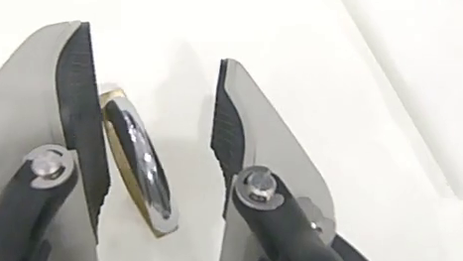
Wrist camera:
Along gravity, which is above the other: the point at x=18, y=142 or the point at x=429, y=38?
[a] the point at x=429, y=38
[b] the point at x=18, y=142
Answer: b
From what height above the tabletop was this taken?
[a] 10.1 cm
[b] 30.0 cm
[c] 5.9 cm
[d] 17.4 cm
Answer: d
